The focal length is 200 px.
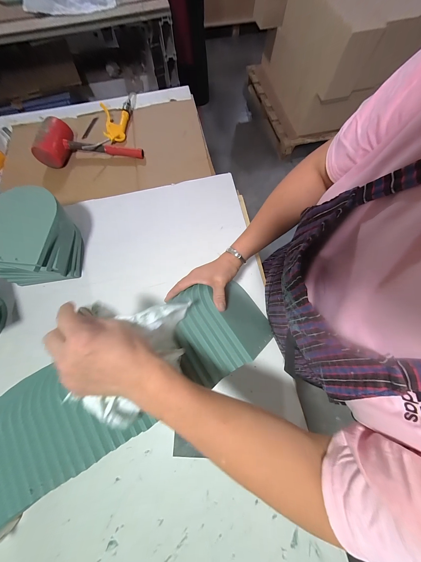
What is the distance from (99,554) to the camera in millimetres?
344

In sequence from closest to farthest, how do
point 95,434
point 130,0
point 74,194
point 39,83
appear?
point 95,434 < point 74,194 < point 130,0 < point 39,83

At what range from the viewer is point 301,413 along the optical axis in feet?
1.272

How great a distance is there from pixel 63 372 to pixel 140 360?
0.070 meters

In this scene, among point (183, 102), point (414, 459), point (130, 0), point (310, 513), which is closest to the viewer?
point (414, 459)

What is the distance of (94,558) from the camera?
0.342 meters

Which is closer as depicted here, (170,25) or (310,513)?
(310,513)

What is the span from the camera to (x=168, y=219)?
57.8 centimetres

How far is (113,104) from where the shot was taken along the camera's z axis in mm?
757

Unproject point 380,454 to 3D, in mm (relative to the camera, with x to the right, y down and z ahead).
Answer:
(143, 145, 167)

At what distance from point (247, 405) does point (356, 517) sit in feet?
0.364

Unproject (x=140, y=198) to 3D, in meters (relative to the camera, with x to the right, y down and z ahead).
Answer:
(-0.200, -0.236, 0.569)

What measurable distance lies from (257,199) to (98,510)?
1.844 metres

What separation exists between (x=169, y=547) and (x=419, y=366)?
1.622 feet

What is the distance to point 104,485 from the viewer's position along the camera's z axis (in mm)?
375

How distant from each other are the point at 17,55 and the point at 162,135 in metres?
1.305

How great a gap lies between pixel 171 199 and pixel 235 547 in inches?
29.40

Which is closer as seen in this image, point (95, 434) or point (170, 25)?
point (95, 434)

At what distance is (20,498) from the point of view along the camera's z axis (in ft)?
0.891

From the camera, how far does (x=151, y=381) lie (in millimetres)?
203

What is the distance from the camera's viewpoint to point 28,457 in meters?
0.287

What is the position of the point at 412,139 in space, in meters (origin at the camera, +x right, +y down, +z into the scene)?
(0.162, -0.113, 0.160)

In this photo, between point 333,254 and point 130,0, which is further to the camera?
point 130,0
